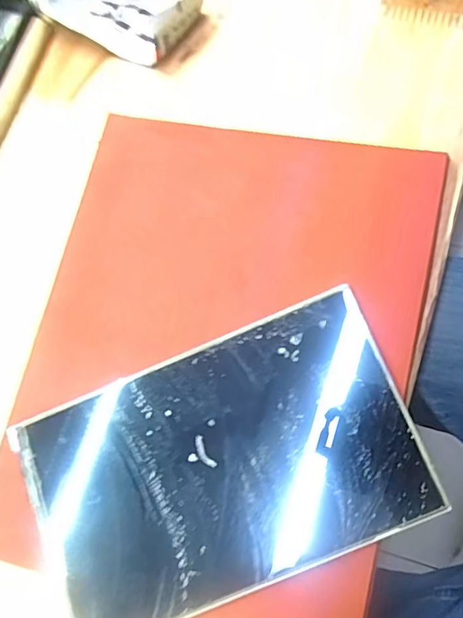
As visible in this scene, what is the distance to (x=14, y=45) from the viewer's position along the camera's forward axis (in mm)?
340

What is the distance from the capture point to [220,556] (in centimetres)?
21.7

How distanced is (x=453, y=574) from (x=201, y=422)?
1.045 feet

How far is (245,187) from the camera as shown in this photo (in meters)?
0.278

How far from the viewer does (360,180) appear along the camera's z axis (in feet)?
0.870

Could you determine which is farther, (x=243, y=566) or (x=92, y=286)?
(x=92, y=286)

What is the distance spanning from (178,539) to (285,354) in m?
0.099

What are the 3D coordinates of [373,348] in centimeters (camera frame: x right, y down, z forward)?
(6.8, 1.9, 23.4)

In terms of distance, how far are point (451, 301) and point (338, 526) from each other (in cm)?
20.7

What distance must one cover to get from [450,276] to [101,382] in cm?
25.5

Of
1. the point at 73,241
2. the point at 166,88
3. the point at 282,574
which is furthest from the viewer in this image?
the point at 166,88

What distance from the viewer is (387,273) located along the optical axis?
25.2 cm

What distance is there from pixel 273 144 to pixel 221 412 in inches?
5.83

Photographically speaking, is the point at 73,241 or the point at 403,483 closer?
the point at 403,483

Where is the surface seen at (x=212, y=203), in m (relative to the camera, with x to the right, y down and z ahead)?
(-0.009, -0.055, 0.279)

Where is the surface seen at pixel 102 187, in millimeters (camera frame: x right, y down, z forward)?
(-71, -66, 299)

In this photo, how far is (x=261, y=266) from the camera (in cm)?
26.2

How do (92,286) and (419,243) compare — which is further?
(92,286)

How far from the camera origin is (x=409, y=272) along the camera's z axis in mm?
250

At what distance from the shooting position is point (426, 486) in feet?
0.679

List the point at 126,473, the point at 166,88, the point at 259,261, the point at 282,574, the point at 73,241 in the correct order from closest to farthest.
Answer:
the point at 282,574 < the point at 126,473 < the point at 259,261 < the point at 73,241 < the point at 166,88

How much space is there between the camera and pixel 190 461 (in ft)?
0.763

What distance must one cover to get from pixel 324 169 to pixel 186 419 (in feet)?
0.489
